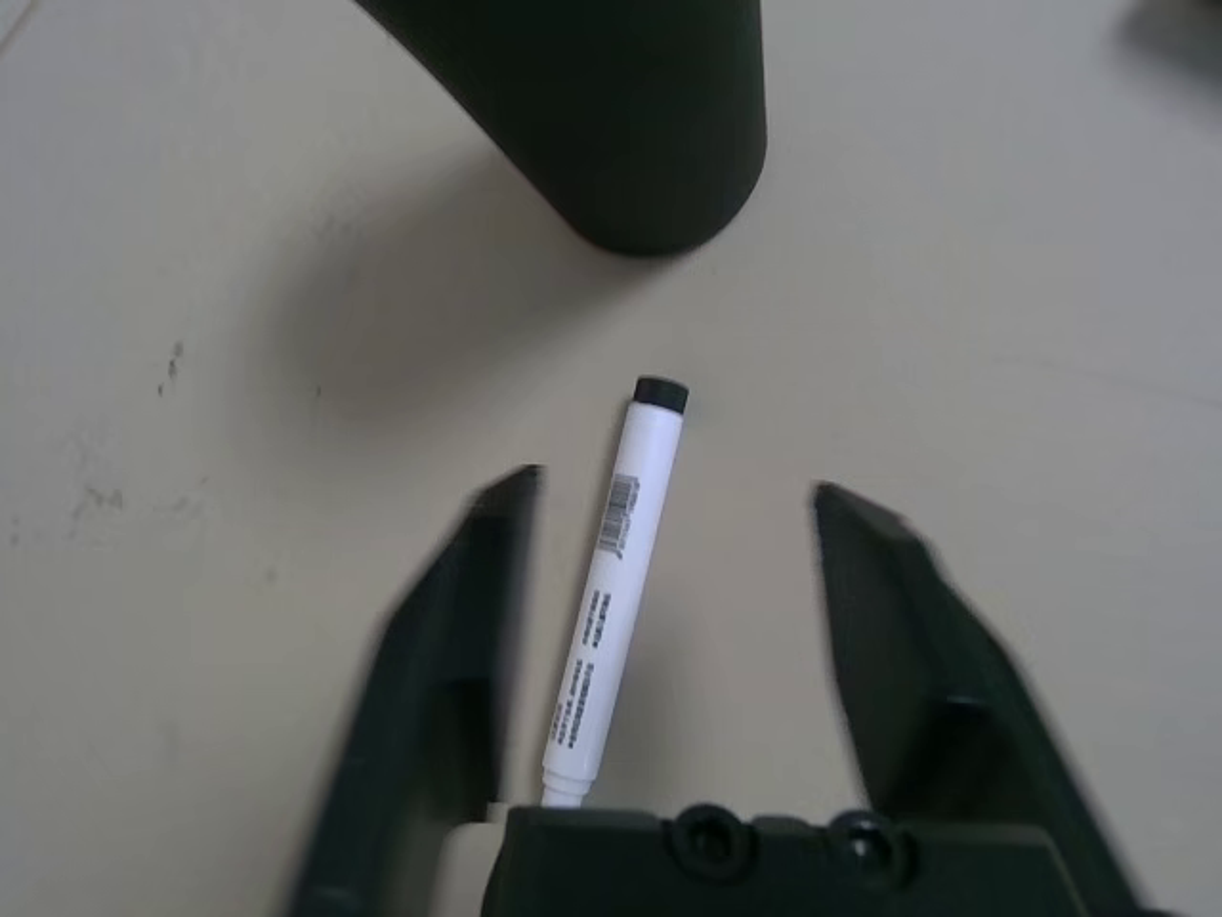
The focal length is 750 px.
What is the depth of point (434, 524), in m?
0.205
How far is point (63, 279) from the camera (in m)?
0.260
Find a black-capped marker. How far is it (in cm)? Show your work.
Position in the image: (611, 612)
Endpoints: (585, 587), (641, 601)
Apparent span = √((641 − 585)² + (601 − 587)²) = 58 px
True span ≈ 1.4 cm
Depth = focal length × true span ÷ apparent span = 750 × 1.4 ÷ 58 = 18.1 cm
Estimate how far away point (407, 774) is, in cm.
6.6
